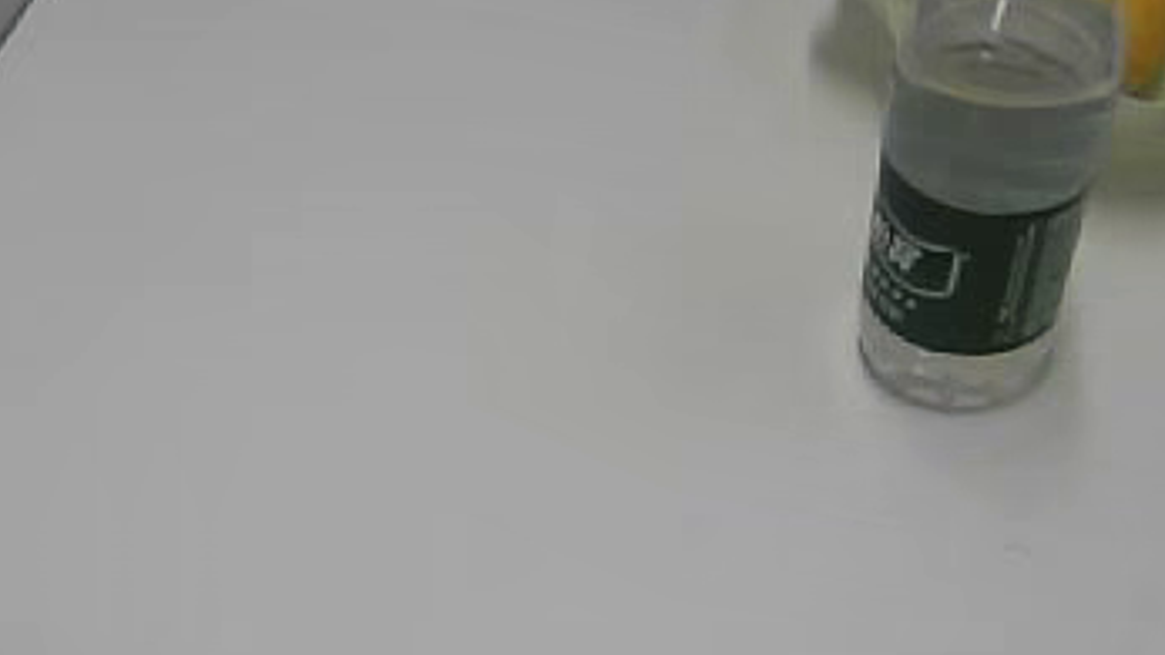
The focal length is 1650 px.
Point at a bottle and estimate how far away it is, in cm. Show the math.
Position in the image: (1005, 82)
Edges: (897, 75), (1108, 115)
Apparent size = √((1108 − 897)² + (115 − 75)²) = 215 px
True size ≈ 5.5 cm
Distance = focal length × true size / apparent size = 1650 × 5.5 / 215 = 42.2 cm
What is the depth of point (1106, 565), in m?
0.447
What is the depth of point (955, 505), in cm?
46.0
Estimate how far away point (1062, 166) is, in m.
0.423
